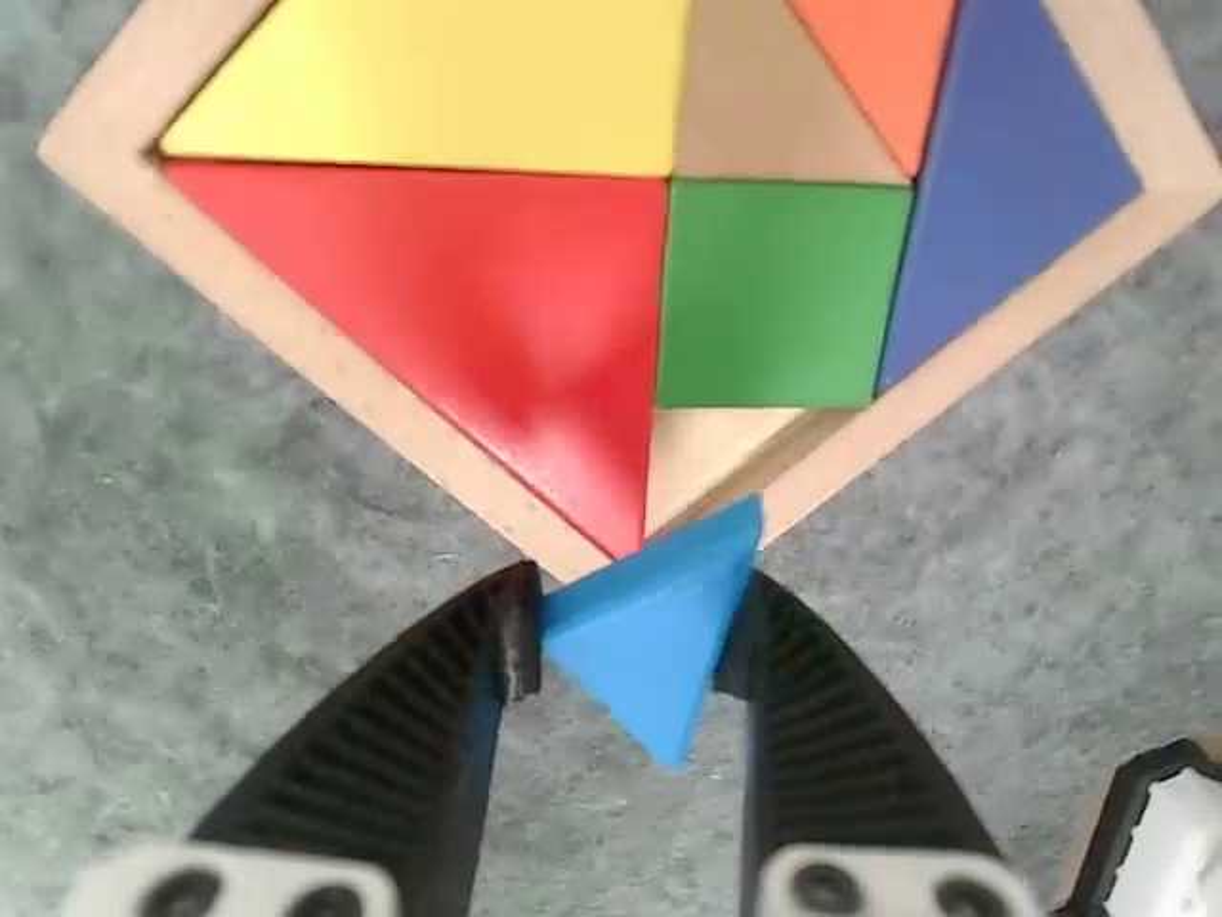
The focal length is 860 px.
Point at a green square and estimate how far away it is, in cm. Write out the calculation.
Position in the image: (783, 287)
Endpoints: (663, 291), (890, 301)
Size in the image = sqrt((890 - 663)^2 + (301 - 291)^2) = 227 px
Real size ≈ 3.5 cm
Distance from the camera = focal length * real size / size in the image = 860 * 3.5 / 227 = 13.3 cm
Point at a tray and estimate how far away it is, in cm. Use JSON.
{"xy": [113, 161], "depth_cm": 11.6}
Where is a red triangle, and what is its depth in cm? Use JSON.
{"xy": [480, 308], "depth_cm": 12.9}
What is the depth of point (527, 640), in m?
0.113
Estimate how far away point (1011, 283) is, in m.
0.134
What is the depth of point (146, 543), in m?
0.154
